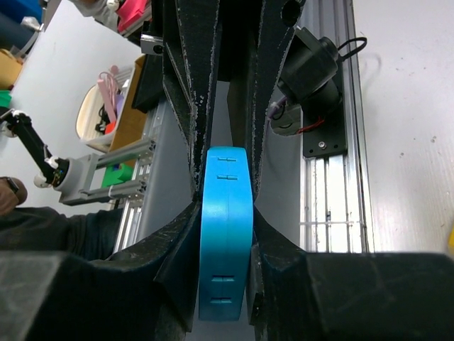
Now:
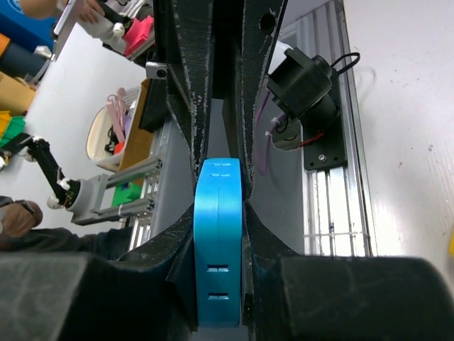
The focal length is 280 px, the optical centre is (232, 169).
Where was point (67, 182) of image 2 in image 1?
[55, 160]
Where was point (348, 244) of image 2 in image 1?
[344, 233]
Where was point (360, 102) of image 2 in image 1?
[363, 90]
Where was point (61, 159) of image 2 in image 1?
[47, 137]
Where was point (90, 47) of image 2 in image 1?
[81, 20]
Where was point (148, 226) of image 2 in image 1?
[139, 209]
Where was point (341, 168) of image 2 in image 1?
[341, 156]
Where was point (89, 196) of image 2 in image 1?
[78, 176]
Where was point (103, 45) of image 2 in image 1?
[95, 20]
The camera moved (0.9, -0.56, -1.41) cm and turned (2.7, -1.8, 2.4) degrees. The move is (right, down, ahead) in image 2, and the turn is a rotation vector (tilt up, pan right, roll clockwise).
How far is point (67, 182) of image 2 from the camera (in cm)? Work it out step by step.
Match in image 1: (55, 160)
Lens distortion: small
With the camera's turn undone = (55, 160) rotated by (-2.7, 1.8, -2.4) degrees = (67, 180)
Disparity in y = 180 − 182 = -2 px, too small to triangulate
Estimated depth ≈ 86.5 cm
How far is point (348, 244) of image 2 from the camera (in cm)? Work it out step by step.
Match in image 1: (344, 233)
Lens distortion: small
With the camera's turn undone = (344, 233) rotated by (-2.7, 1.8, -2.4) degrees = (359, 243)
Disparity in x = 359 − 348 = 11 px
Pixels from centre = 359 − 232 = 127 px
Depth = (focal length × move right − pixels from centre × move ahead) / disparity = (280 × 0.9 − 127 × (-1.41)) / 11 = (252 − (-179.07)) / 11 = 431.07 / 11 = 39.2 cm
